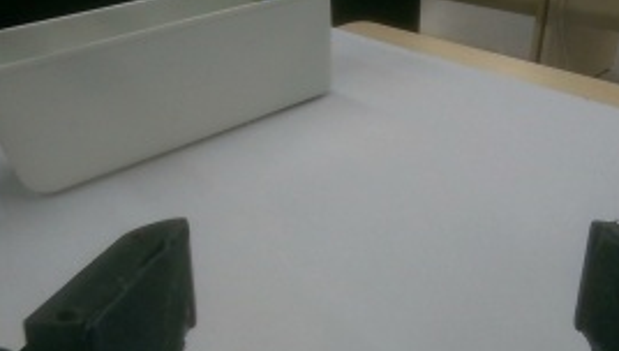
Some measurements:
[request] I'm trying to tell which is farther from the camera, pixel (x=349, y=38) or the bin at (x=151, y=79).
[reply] pixel (x=349, y=38)
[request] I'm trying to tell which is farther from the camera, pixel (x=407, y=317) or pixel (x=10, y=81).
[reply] pixel (x=10, y=81)
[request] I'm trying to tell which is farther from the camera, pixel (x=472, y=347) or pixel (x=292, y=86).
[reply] pixel (x=292, y=86)
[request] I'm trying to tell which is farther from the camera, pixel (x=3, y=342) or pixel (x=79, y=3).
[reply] pixel (x=79, y=3)
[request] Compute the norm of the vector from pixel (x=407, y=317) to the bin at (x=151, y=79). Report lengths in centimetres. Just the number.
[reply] 24.5
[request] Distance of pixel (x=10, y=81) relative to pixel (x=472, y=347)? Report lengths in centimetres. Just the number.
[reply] 30.5
